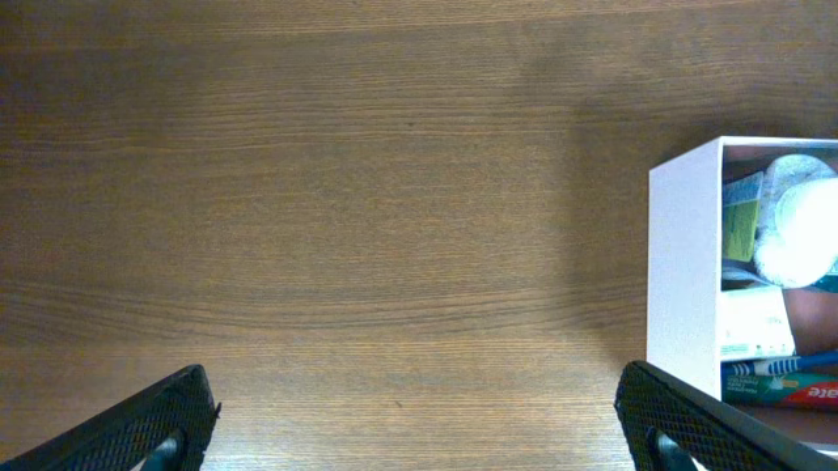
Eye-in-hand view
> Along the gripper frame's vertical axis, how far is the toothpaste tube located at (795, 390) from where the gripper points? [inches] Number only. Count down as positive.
7.0
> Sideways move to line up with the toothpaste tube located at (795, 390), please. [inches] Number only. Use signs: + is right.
11.4
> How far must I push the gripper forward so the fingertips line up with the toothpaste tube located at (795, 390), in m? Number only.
0.169
